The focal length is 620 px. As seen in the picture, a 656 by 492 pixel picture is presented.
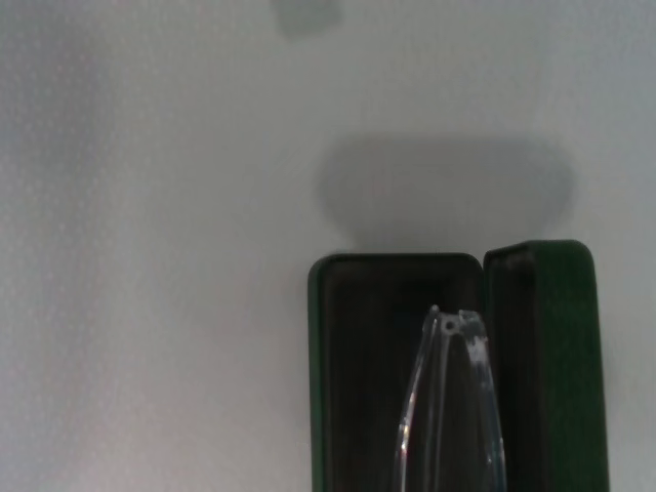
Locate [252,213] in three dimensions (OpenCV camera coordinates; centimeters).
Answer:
(-3.1, -1.3, 23.4)

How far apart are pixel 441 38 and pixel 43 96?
0.511 ft

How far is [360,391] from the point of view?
0.220 metres

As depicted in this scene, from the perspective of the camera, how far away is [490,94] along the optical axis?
264 millimetres

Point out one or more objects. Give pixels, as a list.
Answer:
- green glasses case [354,339]
- clear glasses [453,411]
- lid [543,350]

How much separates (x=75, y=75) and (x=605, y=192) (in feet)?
0.721

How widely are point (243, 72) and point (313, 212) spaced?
0.060 meters

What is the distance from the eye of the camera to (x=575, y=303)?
176mm

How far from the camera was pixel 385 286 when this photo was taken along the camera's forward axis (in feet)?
0.744

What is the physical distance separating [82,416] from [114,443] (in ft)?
0.046

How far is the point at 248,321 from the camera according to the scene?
23.1cm

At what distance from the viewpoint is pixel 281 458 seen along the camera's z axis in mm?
230

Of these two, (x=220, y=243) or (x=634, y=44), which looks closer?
(x=220, y=243)

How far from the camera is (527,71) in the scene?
270mm

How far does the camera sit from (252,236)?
0.234 meters

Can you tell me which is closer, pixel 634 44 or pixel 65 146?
pixel 65 146

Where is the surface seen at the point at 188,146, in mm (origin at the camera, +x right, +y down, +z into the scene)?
(-54, -38, 230)
